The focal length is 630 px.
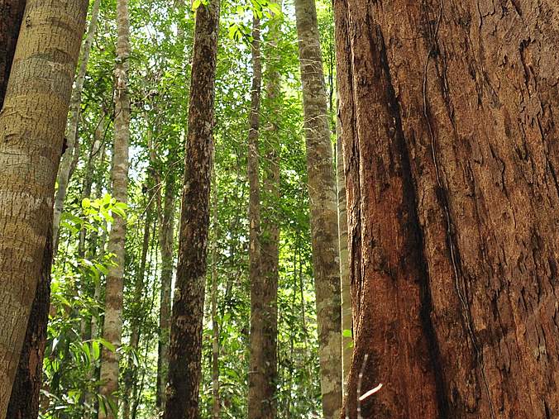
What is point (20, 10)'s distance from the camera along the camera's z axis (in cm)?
214

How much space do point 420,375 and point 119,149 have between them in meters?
7.68

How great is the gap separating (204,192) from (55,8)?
418cm

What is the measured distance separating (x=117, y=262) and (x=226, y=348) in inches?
230

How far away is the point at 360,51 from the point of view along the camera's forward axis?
1.69 m

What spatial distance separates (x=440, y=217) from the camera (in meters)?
1.44

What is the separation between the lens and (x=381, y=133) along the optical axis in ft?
5.19

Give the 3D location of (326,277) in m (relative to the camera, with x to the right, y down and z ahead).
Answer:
(0.53, 0.75, 7.13)

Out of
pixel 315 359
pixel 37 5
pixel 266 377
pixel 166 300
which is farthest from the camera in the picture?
pixel 315 359

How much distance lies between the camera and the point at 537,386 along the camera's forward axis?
3.81 ft

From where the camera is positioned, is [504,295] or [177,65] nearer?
[504,295]

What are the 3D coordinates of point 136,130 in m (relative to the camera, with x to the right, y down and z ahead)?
(-3.31, -1.86, 14.64)

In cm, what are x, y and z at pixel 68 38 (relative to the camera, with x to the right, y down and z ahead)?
(-67, -55, 199)

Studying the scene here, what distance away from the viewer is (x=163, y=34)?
14.8 meters

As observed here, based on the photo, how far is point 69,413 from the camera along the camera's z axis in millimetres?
7040

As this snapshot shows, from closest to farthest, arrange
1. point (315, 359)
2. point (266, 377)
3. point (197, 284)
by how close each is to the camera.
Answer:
point (197, 284), point (266, 377), point (315, 359)

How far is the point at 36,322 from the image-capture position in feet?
6.89

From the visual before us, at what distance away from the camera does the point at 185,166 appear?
617 centimetres

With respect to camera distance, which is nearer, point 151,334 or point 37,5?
point 37,5

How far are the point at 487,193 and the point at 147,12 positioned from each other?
14.1 m

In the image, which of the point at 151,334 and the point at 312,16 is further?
the point at 151,334

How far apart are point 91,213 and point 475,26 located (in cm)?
447

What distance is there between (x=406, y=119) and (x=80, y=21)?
1170mm
